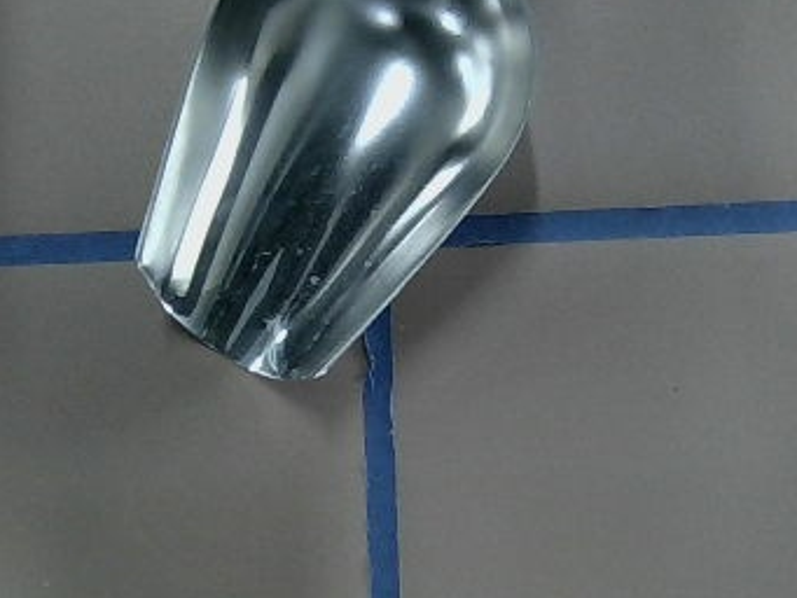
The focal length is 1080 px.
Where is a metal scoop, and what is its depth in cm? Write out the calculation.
Location: (354, 108)
Endpoints: (206, 41), (511, 147)
Size in the image = sqrt((511 - 206)**2 + (147 - 41)**2) = 323 px
Physical size ~ 9.6 cm
Distance = focal length * physical size / size in the image = 1080 * 9.6 / 323 = 32.1 cm
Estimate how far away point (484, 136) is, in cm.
31.9
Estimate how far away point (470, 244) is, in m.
0.35
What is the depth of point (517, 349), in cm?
35.0
